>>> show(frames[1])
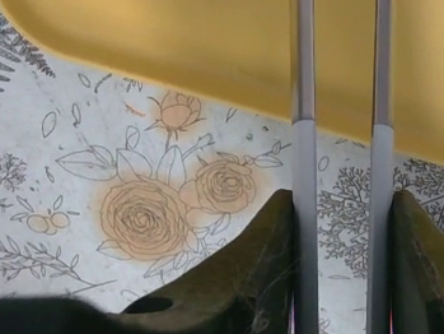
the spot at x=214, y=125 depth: 0.24m
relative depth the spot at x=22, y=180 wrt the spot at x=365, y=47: 0.06m
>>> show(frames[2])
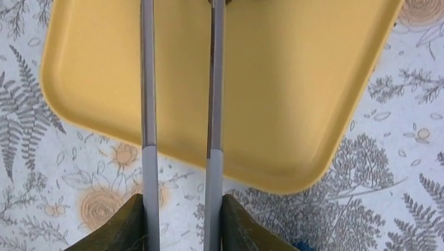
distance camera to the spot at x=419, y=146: 0.28m
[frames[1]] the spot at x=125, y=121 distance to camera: 0.24m
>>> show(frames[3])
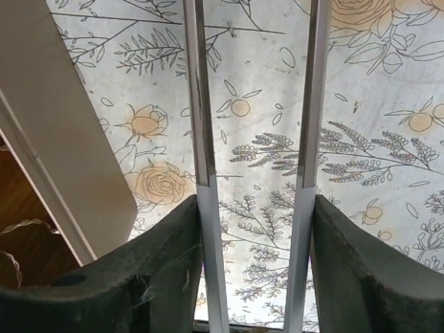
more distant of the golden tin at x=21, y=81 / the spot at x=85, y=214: the spot at x=85, y=214
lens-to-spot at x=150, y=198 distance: 0.24m
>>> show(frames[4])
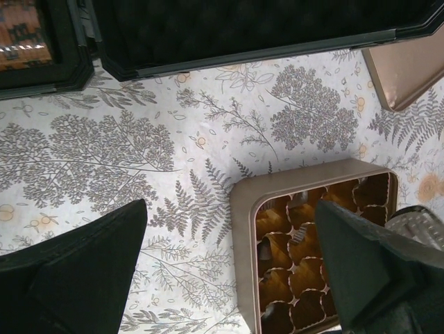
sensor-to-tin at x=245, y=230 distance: 0.29m
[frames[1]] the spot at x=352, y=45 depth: 0.21m
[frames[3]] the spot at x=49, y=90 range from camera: 0.18m
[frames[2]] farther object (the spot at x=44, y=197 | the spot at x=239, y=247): the spot at x=44, y=197
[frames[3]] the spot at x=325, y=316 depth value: 0.11m
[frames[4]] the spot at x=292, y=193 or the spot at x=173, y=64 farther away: the spot at x=292, y=193
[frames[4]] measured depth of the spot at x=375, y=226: 0.10m
